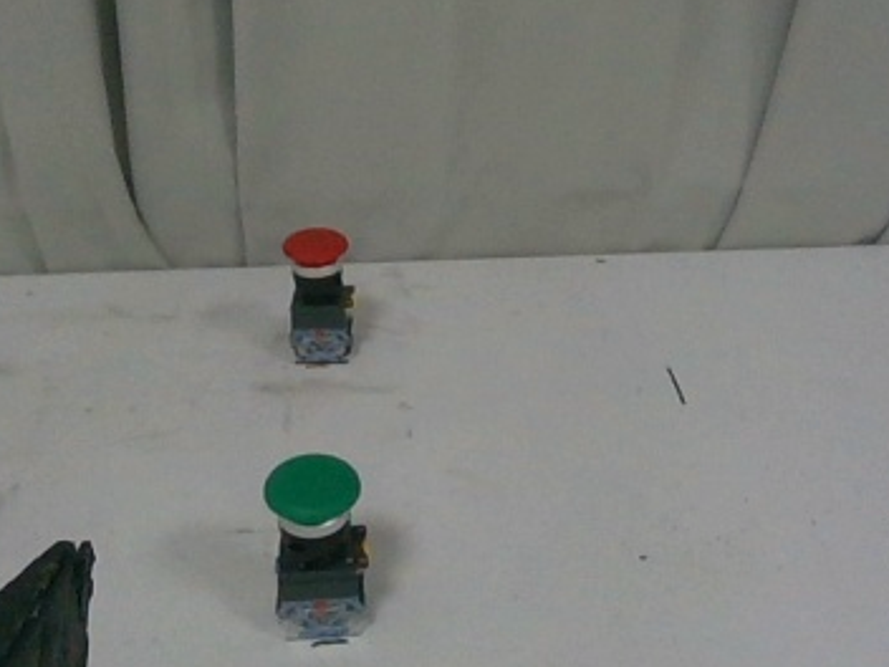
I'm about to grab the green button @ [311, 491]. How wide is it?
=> 37 mm
